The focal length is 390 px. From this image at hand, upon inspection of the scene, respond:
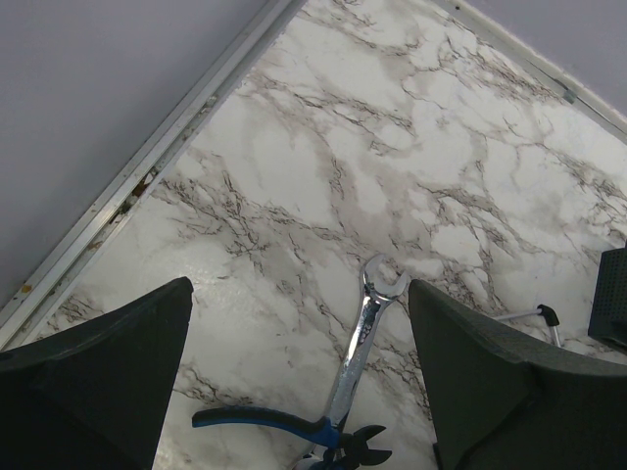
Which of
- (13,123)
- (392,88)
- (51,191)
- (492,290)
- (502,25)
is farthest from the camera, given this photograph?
(502,25)

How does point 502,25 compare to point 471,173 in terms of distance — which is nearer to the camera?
point 471,173

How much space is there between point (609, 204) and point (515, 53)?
21.4 centimetres

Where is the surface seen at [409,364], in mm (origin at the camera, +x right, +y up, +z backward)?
(83, -112, -343)

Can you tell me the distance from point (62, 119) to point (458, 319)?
285mm

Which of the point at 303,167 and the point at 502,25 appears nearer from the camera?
the point at 303,167

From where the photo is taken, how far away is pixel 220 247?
0.325 metres

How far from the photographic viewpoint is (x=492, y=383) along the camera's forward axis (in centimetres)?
7.8

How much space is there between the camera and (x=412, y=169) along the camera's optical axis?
389 mm

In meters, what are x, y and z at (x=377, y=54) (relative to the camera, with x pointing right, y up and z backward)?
(0.066, 0.200, -0.411)

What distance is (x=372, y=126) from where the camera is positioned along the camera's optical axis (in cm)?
38.9

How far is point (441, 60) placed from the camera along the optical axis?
431mm

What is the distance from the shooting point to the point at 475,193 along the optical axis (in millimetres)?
402

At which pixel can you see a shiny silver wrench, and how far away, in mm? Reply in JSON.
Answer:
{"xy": [361, 334], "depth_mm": 337}

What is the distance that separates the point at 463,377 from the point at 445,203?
32.0 centimetres

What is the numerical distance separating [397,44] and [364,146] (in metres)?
0.135

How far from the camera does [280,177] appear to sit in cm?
35.3

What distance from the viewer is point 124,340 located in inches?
3.81
